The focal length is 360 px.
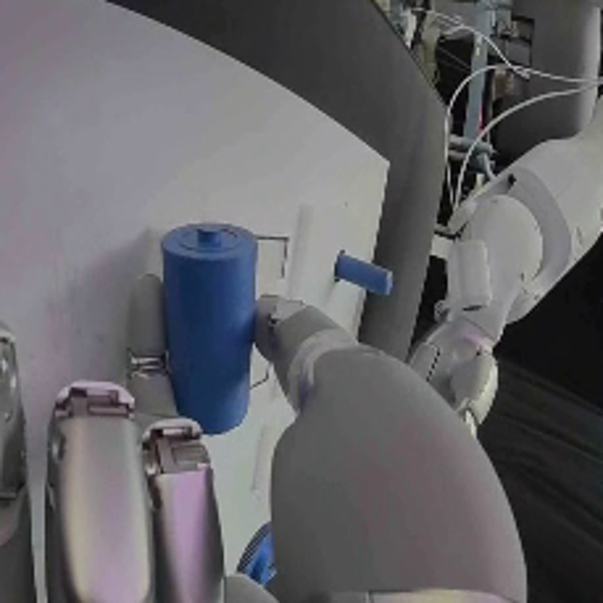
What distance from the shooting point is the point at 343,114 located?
0.848ft

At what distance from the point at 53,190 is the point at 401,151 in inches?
14.54

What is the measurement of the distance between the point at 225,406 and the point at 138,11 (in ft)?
0.407

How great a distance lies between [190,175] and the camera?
14.5 cm

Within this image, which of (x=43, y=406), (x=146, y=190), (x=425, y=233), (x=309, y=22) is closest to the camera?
(x=43, y=406)

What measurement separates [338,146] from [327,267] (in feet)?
0.237

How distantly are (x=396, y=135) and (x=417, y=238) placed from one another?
19.8cm

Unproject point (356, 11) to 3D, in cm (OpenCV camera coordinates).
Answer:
(5.1, -18.3, 25.5)

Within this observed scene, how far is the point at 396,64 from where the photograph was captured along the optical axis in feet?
1.115

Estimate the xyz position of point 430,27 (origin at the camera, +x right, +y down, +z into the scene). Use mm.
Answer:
(599, -964, 1409)

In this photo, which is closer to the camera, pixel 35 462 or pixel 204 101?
pixel 35 462

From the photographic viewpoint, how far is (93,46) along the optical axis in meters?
0.097

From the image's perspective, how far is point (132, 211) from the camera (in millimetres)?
124

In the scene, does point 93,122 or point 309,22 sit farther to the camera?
point 309,22

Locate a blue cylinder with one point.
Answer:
(209, 322)

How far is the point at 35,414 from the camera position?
0.328ft

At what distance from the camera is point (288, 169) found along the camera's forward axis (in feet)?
0.676

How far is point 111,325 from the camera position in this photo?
124 mm
